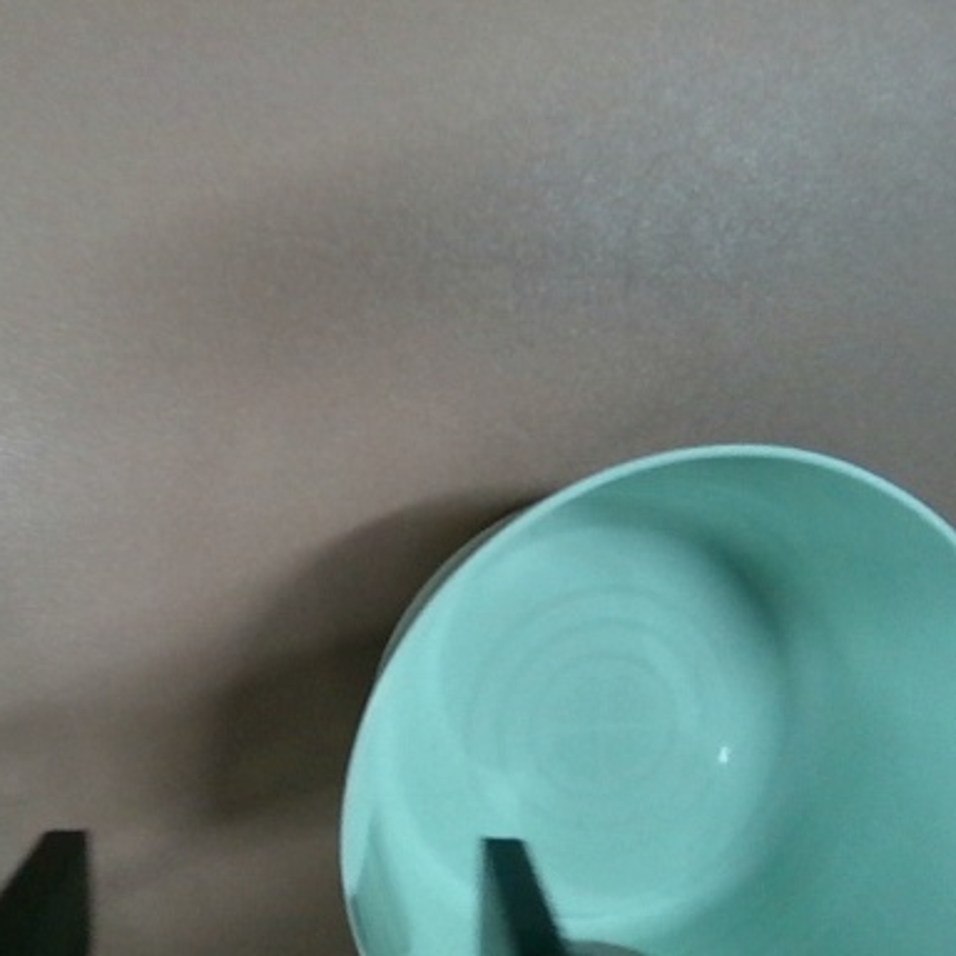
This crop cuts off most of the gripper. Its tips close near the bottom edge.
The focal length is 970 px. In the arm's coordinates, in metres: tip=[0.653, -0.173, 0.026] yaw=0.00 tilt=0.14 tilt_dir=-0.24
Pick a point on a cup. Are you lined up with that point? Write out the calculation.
Cup: at (725, 675)
Going straight down, the gripper lands at: (273, 845)
Error right in the image: about 0.093 m
Error up in the image: about 0.030 m
Image right, in the arm's axes = (cos(yaw), sin(yaw)) = (cos(0.00), sin(0.00)) = (1.000, 0.000)
Image up, in the arm's axes = (-sin(yaw), cos(yaw)) = (0.000, 1.000)
Move = error right * image right + error up * image up = 0.093 * (1.000, 0.000) + 0.030 * (0.000, 1.000) = (0.093, 0.030) m
New position = tip + move = (0.653, -0.173) + (0.093, 0.030) = (0.746, -0.143) m
Length of the move = sqrt(0.093^2 + 0.030^2) = 0.098 m
Lined up (within 0.02 m)? 0.098 >= 0.02, so no
